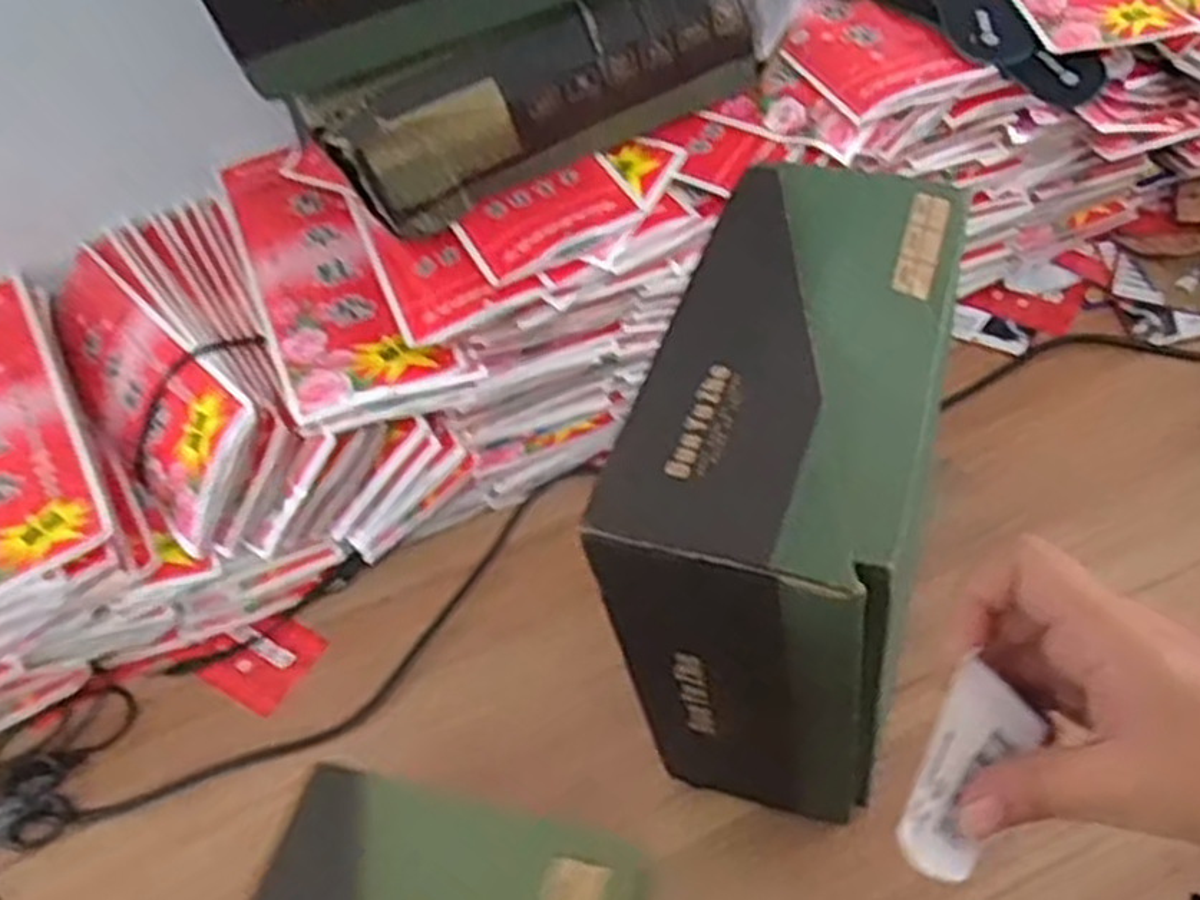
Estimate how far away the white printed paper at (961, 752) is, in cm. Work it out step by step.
Edge pixels: (1011, 688), (910, 867)
Real span ≈ 6.4 cm
Apparent span = √((1011 − 910)² + (867 − 688)²) = 206 px
Focal length ≈ 1070 px
Distance = focal length × real span ÷ apparent span = 1070 × 6.4 ÷ 206 = 33.2 cm
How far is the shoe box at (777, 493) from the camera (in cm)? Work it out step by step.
Edge pixels: (830, 167), (707, 790)
Real span ≈ 38.2 cm
Apparent span = √((830 − 707)² + (790 − 167)²) = 635 px
Distance = focal length × real span ÷ apparent span = 1070 × 38.2 ÷ 635 = 64.4 cm
